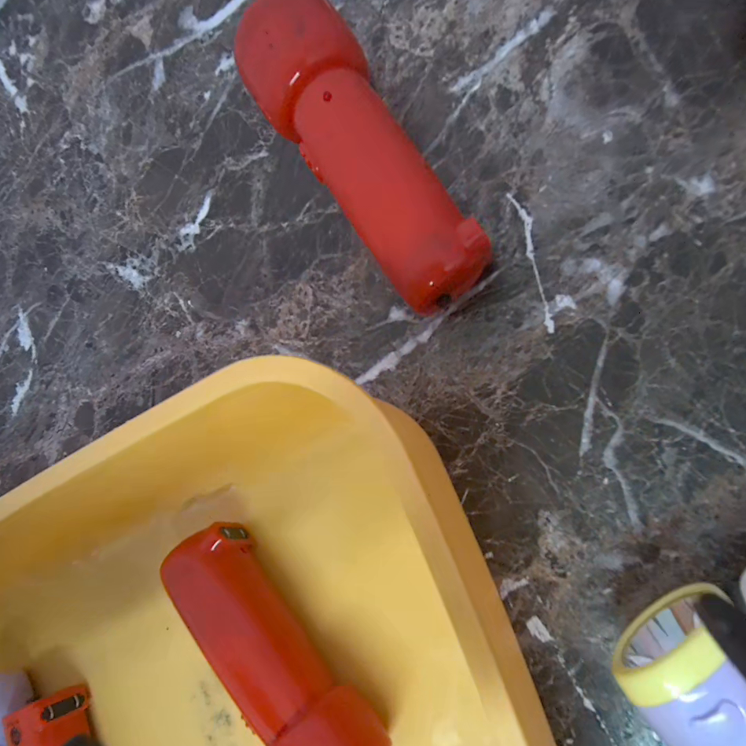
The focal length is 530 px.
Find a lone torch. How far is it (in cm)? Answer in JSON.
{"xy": [363, 144], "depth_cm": 19.5}
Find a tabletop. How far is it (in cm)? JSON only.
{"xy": [560, 325], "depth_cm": 21.3}
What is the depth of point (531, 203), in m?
0.219
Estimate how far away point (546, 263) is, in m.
0.216
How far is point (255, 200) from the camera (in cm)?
24.4
